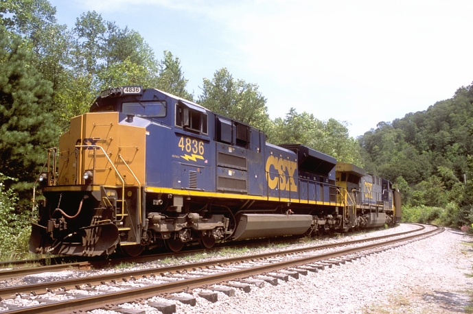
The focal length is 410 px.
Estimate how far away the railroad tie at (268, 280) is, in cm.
656.2
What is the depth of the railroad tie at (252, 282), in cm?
634.0
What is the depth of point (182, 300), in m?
5.05
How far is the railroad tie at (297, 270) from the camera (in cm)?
757.0
